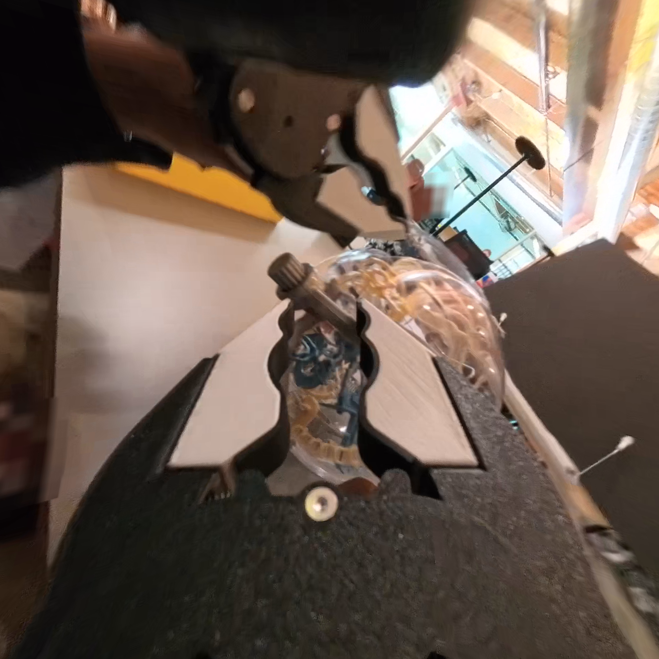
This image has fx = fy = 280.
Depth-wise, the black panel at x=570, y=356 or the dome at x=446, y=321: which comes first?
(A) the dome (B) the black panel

A

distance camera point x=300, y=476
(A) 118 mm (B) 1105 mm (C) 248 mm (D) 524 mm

C

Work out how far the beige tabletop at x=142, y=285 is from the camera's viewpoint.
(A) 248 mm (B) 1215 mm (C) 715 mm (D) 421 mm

A

